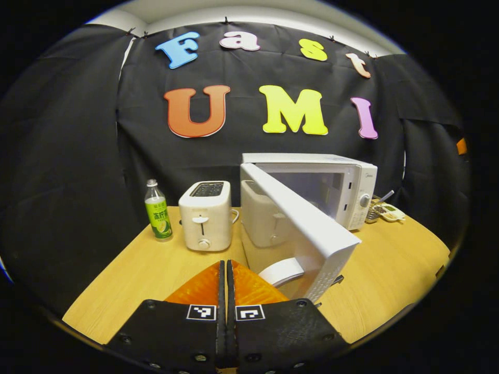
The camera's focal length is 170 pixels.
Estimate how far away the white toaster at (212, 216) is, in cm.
39.8
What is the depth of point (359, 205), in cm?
37.2
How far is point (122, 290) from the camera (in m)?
0.233
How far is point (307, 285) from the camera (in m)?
0.095
